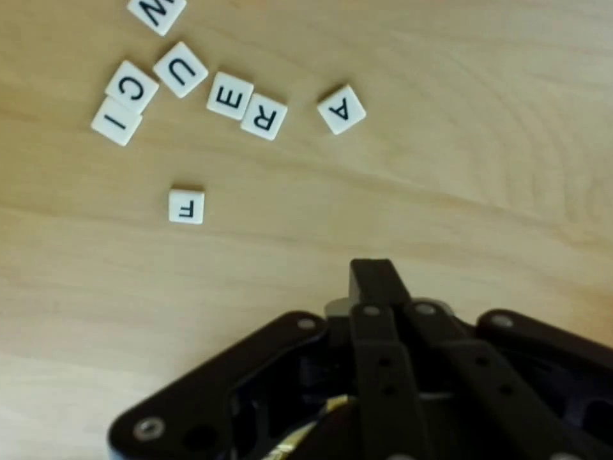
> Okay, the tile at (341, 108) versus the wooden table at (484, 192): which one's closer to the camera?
the tile
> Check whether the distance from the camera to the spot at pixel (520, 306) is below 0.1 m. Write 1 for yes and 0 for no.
0
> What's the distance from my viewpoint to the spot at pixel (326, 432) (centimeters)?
approximately 8.8 cm
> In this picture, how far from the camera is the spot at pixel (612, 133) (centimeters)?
approximately 25.7 cm
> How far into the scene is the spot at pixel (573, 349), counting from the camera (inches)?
approximately 4.3 in
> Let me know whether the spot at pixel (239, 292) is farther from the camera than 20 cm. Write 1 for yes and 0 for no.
1
